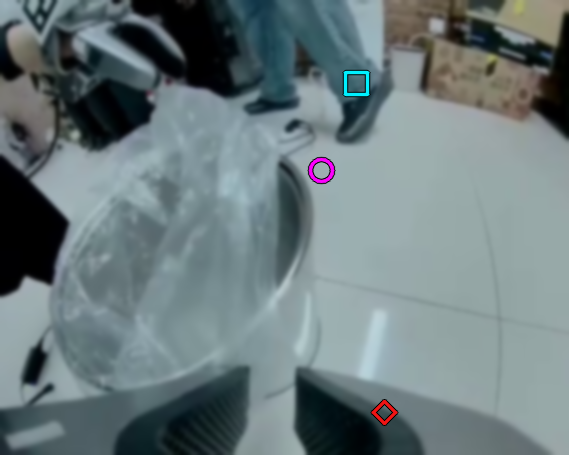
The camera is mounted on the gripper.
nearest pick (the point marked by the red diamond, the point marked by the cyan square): point marked by the red diamond
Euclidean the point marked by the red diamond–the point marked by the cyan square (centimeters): 84
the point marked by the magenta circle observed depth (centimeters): 66
